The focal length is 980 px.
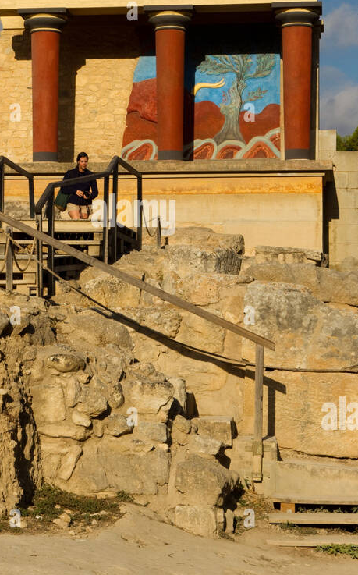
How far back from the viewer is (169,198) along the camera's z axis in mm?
14735

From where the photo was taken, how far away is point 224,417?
925 centimetres

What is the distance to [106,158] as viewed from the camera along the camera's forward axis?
16671mm

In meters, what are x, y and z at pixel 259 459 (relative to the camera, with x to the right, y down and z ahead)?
(0.73, 1.57, 9.04)

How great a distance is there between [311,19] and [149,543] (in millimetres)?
10680

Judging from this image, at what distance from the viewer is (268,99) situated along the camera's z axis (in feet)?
54.9

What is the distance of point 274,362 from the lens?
957 centimetres

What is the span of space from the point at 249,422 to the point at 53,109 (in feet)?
27.1

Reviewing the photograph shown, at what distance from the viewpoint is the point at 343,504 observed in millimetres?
8970

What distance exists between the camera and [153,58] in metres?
17.0

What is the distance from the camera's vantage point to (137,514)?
776 centimetres

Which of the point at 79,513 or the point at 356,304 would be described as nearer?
the point at 79,513

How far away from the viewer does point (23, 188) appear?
15.1 meters

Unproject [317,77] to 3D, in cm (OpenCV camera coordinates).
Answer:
(234, -357, 1662)

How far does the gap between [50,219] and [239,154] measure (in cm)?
734

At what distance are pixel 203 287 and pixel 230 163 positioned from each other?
16.5 feet

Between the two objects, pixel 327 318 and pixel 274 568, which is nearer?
pixel 274 568

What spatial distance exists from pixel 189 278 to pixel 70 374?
2.21 meters

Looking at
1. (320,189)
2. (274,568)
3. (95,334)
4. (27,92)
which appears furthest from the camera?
(27,92)

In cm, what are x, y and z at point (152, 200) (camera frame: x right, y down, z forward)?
(-40, -133, 1481)

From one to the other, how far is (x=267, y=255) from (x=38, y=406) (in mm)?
5184

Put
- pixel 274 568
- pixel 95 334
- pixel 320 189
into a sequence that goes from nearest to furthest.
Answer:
pixel 274 568 < pixel 95 334 < pixel 320 189

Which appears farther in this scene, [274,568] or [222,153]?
[222,153]
